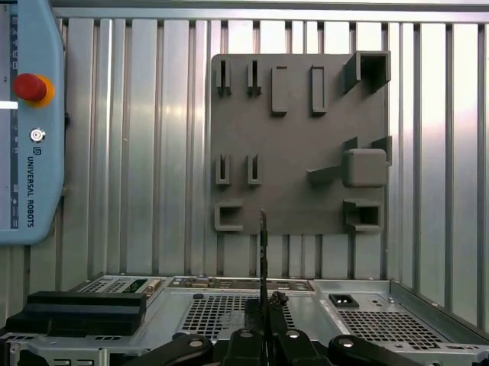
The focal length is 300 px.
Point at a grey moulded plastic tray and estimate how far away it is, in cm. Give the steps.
Position in the image: (301, 144)
Edge pixels: (211, 142), (390, 142)
Apparent span = 390 - 211 = 179 px
Real span ≈ 19.9 cm
Distance from the camera = focal length · real span / apparent span = 300 · 19.9 / 179 = 33.4 cm
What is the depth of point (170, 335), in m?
0.213
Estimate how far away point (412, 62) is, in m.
0.369
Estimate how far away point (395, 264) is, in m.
0.365
